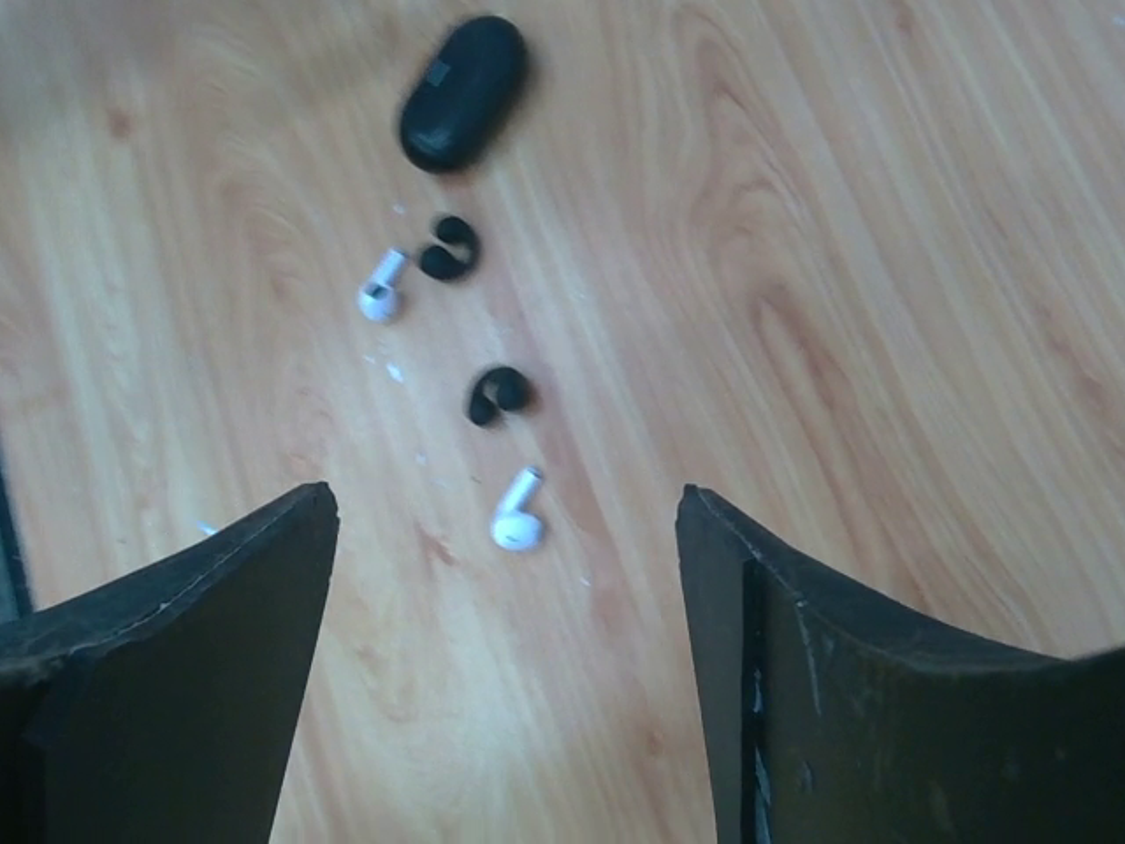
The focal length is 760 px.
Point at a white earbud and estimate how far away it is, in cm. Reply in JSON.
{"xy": [515, 528], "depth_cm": 28.7}
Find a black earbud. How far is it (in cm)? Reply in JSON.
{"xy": [500, 387], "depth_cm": 29.0}
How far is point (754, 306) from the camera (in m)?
0.280
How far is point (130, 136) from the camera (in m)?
0.366
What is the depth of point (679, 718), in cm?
27.5
